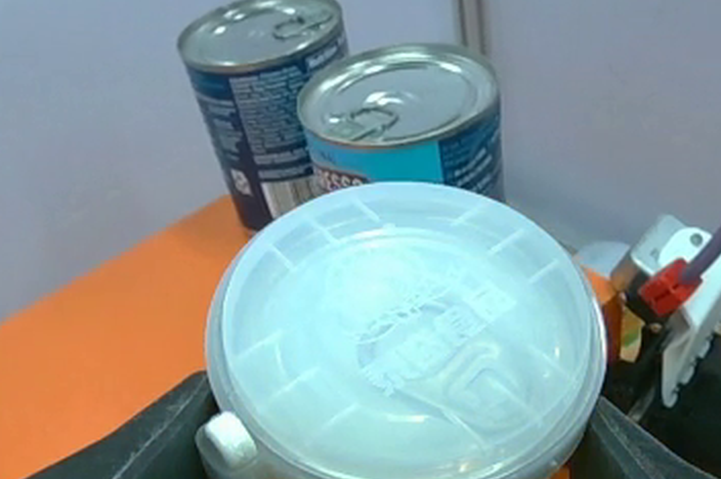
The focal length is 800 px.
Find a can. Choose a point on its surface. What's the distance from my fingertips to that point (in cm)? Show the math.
Where the fingertips would meet: pixel (403, 399), depth ≈ 14.9 cm
Can: pixel (406, 109), depth ≈ 32.5 cm
Ahead = object depth − fingertip depth = 32.5 − 14.9 = 17.6 cm
Right of the fingertips ≈ 0.0 cm
Down from the fingertips ≈ -9.6 cm
Straight-line distance = √(ahead² + right² + down²) = √(17.6² + 0.0² + (-9.6)²) = 20.0 cm
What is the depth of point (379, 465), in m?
0.115
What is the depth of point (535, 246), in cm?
14.0
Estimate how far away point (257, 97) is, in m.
0.385
